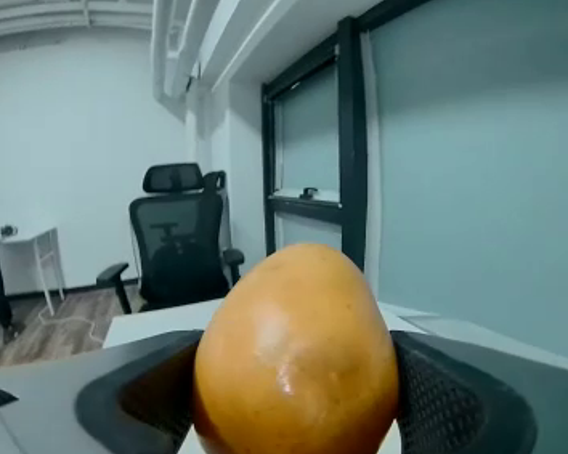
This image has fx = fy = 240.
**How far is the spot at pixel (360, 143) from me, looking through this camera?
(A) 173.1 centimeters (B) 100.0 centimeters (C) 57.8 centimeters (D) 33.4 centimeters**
B

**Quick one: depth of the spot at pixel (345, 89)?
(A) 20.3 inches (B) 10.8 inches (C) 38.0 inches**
C

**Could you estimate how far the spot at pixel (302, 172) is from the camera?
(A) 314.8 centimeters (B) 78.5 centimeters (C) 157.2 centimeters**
C

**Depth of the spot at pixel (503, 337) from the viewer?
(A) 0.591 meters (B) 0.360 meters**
A

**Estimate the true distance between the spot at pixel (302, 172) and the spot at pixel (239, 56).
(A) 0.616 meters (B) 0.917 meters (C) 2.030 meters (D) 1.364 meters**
B

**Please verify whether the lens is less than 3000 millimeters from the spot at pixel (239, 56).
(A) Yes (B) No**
A

